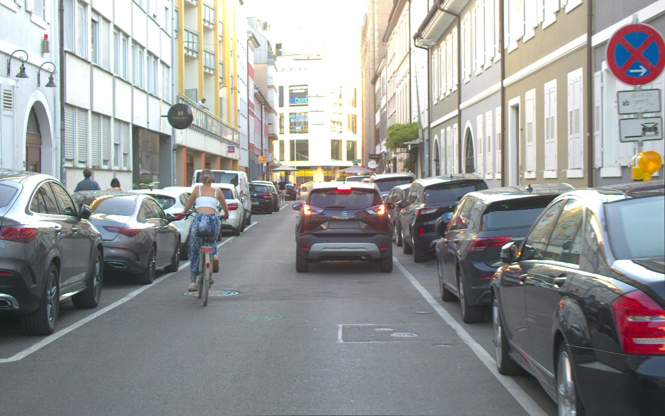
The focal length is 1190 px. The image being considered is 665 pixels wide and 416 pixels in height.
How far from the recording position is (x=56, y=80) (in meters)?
27.1

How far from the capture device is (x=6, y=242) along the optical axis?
11.4 metres

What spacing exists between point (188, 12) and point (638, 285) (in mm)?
50448

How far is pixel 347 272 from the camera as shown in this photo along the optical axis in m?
20.9

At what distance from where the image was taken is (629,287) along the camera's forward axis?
564cm

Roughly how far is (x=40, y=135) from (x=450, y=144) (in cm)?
2935

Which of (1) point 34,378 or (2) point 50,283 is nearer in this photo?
(1) point 34,378

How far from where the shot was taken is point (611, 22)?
876 inches

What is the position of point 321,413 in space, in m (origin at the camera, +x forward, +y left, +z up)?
(8.17, 0.06, -1.43)

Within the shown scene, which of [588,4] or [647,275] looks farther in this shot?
[588,4]

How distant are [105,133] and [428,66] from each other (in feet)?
113

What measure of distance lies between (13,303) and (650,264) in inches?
286

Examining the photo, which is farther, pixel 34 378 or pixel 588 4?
pixel 588 4

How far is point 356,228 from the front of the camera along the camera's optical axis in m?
20.2

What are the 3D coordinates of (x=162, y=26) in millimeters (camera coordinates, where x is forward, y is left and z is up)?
(43540, 6169, 6451)

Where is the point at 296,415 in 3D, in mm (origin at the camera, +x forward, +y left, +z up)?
(8003, 230, -1414)

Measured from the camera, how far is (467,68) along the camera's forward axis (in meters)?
47.1

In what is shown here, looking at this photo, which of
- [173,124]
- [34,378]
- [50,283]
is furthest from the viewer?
[173,124]

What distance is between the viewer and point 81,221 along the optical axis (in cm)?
1400

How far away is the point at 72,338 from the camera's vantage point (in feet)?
40.2

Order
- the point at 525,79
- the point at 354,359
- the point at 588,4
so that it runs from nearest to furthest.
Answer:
the point at 354,359
the point at 588,4
the point at 525,79

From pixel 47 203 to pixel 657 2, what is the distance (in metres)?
11.1

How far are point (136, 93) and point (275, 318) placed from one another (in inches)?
987
